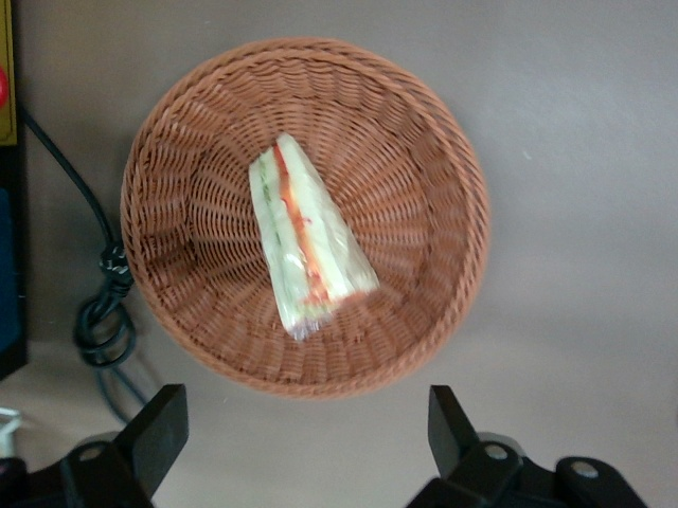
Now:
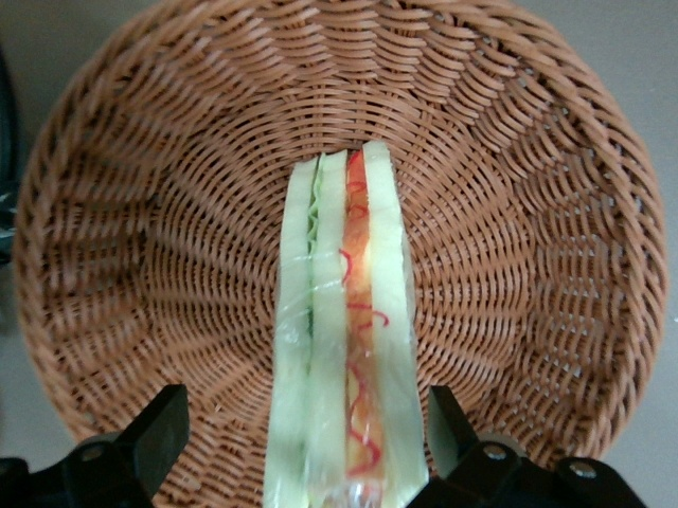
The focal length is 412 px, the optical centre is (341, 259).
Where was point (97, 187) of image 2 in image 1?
[157, 223]
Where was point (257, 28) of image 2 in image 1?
[197, 106]
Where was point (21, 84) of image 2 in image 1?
[98, 189]
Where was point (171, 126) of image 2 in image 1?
[178, 175]
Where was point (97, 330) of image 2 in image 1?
[189, 302]
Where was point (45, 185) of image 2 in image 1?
[133, 232]
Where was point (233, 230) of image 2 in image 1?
[235, 217]
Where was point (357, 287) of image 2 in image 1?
[293, 211]
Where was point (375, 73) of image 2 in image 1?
[270, 96]
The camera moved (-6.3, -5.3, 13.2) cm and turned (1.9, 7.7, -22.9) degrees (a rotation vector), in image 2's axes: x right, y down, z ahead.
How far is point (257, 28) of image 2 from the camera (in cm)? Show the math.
Match in image 1: (197, 106)
Lens distortion: small
With the camera's turn undone = (197, 106) rotated by (-1.9, -7.7, 22.9) degrees = (208, 58)
Shift in x = 208 - 257 = -49 px
Pixels from centre = 208 - 341 = -133 px
Depth = (focal length * move right - pixels from centre * move ahead) / shift = (412 * (-6.3) - (-133) * 13.2) / (-49) = (-2595.6 - (-1755.6)) / (-49) = -840 / (-49) = 17.1 cm
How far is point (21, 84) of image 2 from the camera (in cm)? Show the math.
Match in image 1: (98, 189)
Lens distortion: small
With the camera's turn undone = (98, 189) rotated by (-1.9, -7.7, 22.9) degrees = (70, 90)
Shift in x = 70 - 21 = 49 px
Pixels from centre = 70 - 341 = -271 px
Depth = (focal length * move right - pixels from centre * move ahead) / shift = (412 * (-6.3) - (-271) * 13.2) / 49 = (-2595.6 - (-3577.2)) / 49 = 981.6 / 49 = 20.0 cm
